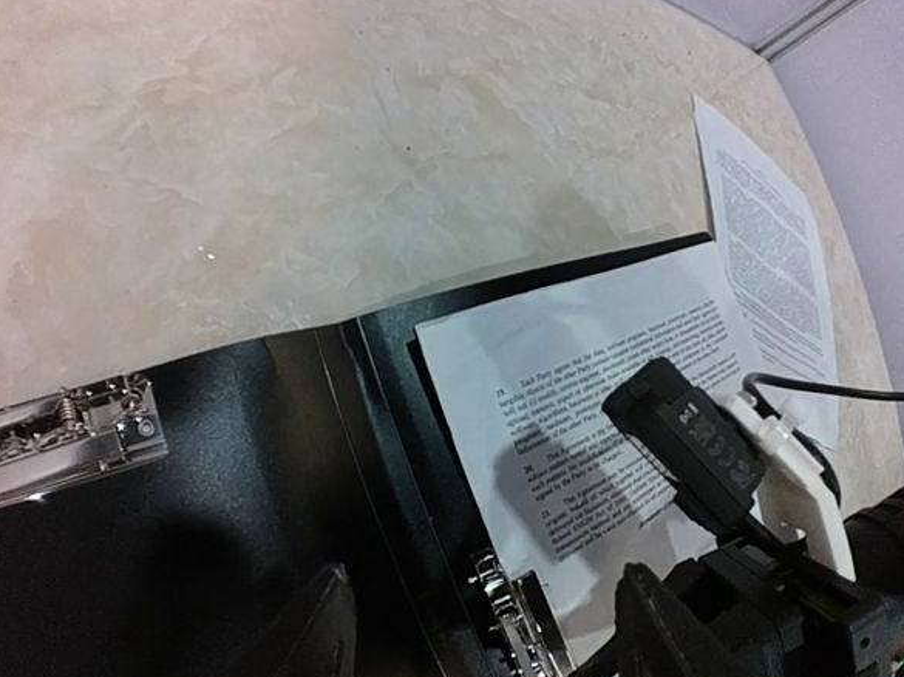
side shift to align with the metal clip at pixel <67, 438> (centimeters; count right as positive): -14.4
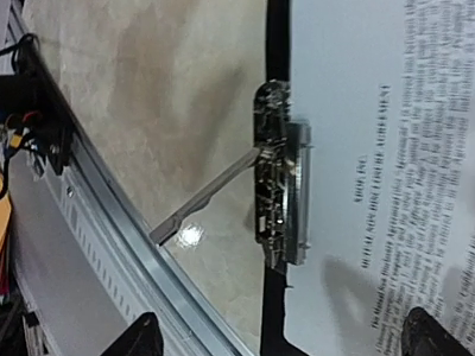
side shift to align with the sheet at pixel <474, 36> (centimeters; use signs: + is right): 6.7
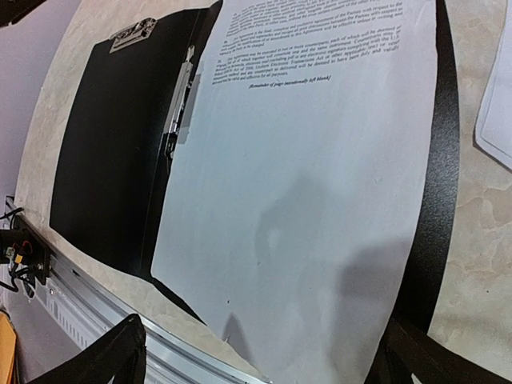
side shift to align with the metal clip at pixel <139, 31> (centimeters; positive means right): -15.8
